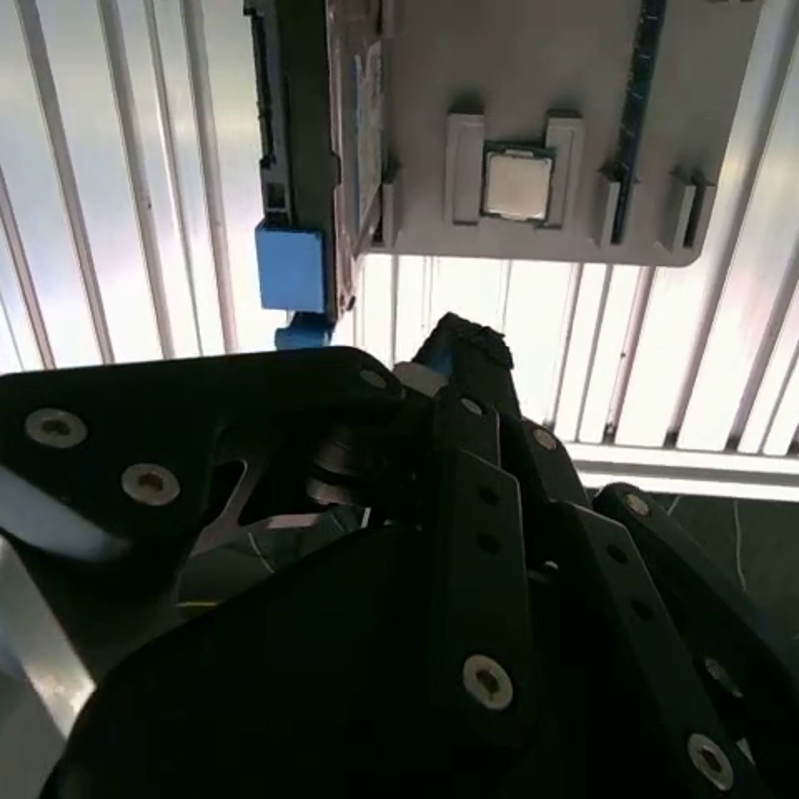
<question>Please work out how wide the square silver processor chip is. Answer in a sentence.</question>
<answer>I'd put it at 32 mm.</answer>
